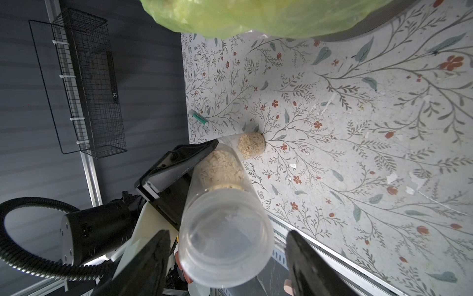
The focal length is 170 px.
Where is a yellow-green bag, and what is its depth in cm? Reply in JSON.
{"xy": [220, 19], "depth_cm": 9.6}
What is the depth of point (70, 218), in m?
0.182
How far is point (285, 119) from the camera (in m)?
0.370
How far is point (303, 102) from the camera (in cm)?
33.5
